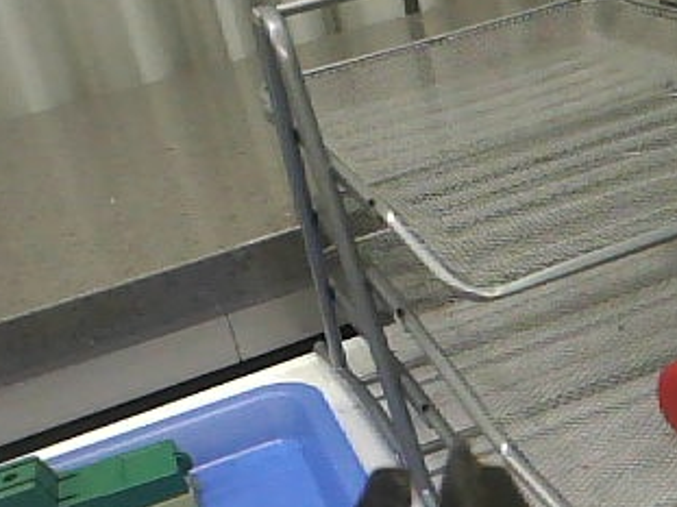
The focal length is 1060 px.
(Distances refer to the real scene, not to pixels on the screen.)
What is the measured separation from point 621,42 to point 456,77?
0.116 m

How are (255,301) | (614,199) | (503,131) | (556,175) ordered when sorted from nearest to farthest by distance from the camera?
1. (614,199)
2. (556,175)
3. (503,131)
4. (255,301)

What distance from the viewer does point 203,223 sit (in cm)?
79.9

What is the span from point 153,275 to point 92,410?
0.108 m

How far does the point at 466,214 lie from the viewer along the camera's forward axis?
1.722 feet

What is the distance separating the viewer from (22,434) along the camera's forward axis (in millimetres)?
743

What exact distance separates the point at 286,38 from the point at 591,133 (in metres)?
0.180

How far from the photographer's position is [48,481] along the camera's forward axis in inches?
23.80

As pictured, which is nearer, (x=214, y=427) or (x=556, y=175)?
(x=556, y=175)

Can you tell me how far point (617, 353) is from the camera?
2.068 ft

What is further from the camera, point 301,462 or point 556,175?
point 301,462

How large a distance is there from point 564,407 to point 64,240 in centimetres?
41.9

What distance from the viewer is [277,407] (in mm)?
663

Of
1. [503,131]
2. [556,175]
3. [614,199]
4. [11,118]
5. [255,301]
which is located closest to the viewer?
[614,199]

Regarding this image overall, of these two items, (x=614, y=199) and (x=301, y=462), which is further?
(x=301, y=462)

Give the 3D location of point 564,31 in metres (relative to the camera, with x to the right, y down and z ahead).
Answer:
(0.162, -0.159, 0.759)

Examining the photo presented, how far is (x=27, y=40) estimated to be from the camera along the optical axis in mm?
1282

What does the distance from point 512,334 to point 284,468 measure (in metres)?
0.170

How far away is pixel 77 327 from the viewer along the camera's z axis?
0.722m

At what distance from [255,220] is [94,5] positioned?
63.0 cm

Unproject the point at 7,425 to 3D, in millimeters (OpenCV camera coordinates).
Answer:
(-219, 116, 738)

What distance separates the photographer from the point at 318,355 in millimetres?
757

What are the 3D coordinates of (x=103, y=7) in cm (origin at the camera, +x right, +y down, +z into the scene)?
(-27.1, -28.6, 129.9)
